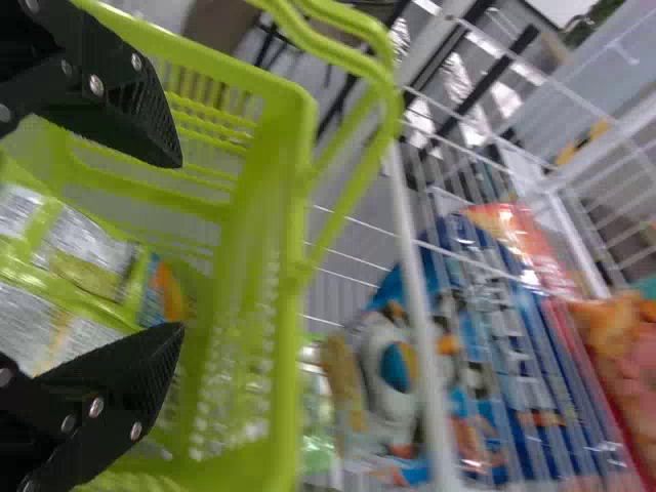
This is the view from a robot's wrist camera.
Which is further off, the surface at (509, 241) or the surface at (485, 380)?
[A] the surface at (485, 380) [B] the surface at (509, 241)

[B]

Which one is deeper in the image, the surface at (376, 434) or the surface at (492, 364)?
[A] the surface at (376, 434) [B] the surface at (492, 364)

[A]

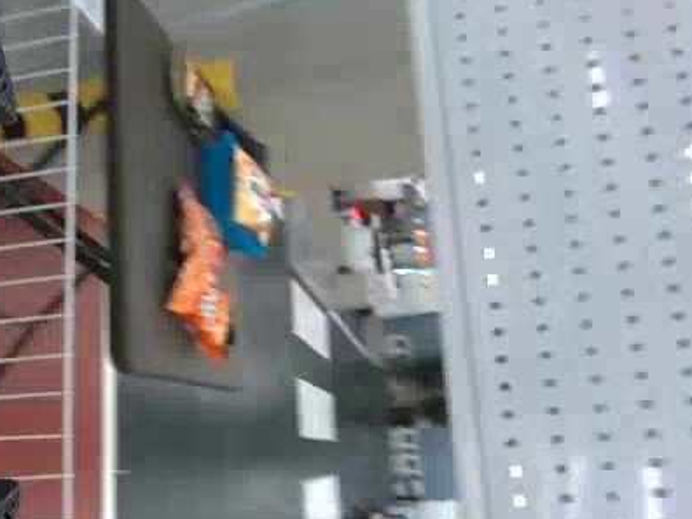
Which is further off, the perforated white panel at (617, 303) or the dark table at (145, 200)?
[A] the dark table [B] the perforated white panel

[A]

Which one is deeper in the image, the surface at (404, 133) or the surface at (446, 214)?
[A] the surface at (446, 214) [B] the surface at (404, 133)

[B]

